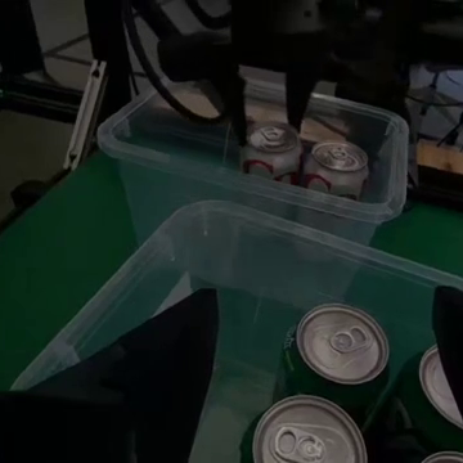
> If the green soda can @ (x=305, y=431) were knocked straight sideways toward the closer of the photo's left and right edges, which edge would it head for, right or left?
right
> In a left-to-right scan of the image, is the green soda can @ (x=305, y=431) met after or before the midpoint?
after
